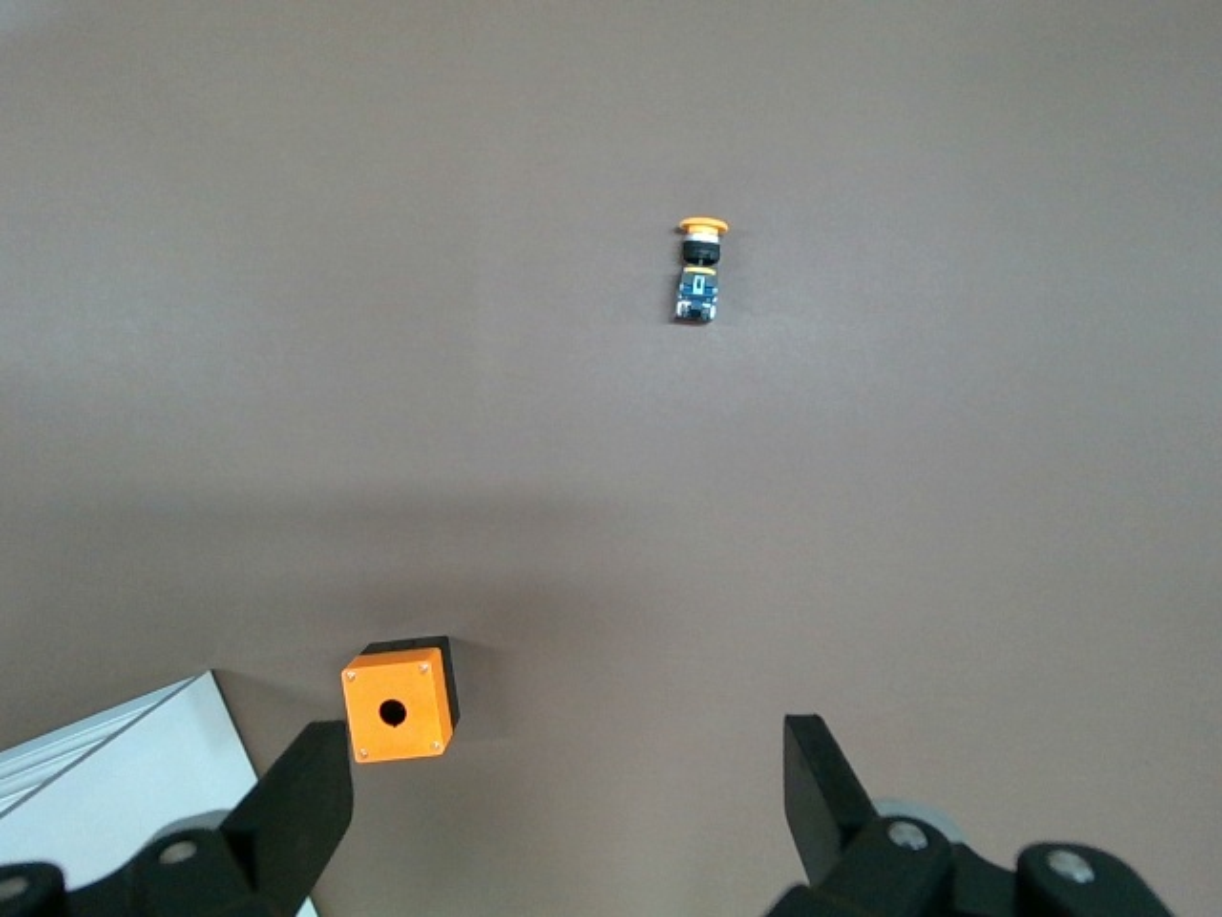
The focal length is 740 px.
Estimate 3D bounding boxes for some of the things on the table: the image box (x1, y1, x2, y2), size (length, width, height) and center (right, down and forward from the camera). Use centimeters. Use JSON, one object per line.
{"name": "small blue toy figure", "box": [676, 216, 729, 323], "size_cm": [8.1, 3.4, 3.0], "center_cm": [7.1, -15.0, 59.4]}

